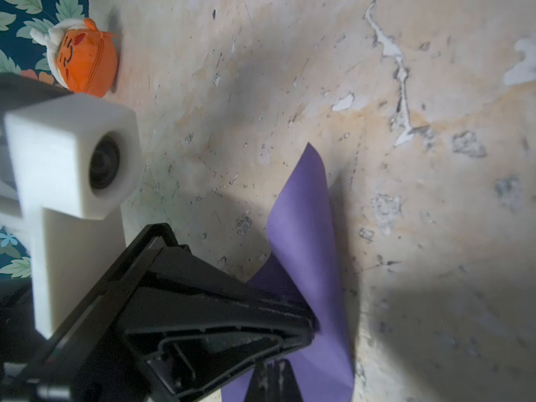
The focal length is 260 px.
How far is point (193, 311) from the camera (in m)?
0.107
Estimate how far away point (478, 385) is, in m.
0.083
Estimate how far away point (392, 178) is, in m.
0.101
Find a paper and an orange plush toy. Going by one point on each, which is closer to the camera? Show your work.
Paper: pixel (298, 273), depth ≈ 10.9 cm
Orange plush toy: pixel (82, 55), depth ≈ 33.0 cm
Comparison: 10.9 < 33.0
Closer: paper
